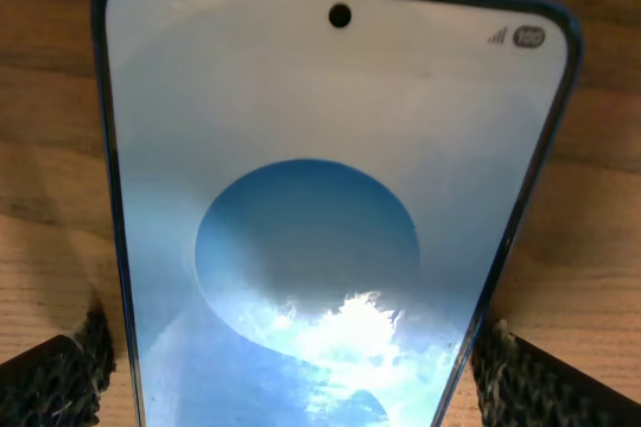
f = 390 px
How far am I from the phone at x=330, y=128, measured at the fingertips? Looks like 2.3 inches.
